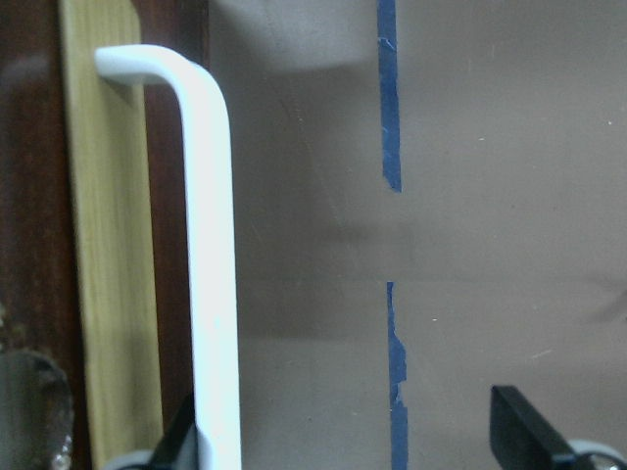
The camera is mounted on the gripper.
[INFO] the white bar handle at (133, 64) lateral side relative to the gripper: Left
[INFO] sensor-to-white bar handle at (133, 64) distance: 12.7 centimetres
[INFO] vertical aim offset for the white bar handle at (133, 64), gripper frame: 11.0 centimetres up
